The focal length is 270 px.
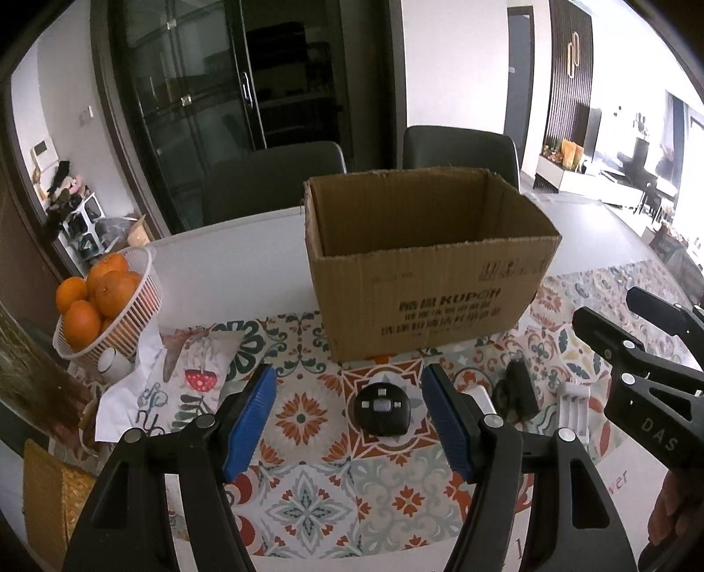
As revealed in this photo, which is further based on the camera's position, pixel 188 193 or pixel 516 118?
pixel 516 118

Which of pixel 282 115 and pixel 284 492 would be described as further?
pixel 282 115

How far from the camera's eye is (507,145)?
629 mm

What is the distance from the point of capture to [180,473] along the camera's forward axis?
0.163 ft

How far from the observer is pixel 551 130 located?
5.565 ft

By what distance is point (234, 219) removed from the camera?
55.3cm

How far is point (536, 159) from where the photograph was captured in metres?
2.02

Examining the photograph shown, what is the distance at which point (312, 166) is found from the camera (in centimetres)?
55.0

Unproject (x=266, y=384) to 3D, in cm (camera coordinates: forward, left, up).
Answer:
(10.5, 3.4, -3.6)

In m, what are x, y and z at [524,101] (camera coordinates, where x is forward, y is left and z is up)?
(1.866, -1.903, 2.141)

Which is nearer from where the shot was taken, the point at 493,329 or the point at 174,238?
the point at 493,329

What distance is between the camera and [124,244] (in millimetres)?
1144

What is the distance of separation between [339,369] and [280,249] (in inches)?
9.96

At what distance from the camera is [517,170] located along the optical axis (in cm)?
65.6

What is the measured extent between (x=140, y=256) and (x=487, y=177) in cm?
58.5

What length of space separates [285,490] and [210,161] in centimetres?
157.6

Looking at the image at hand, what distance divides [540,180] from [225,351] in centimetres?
300.6
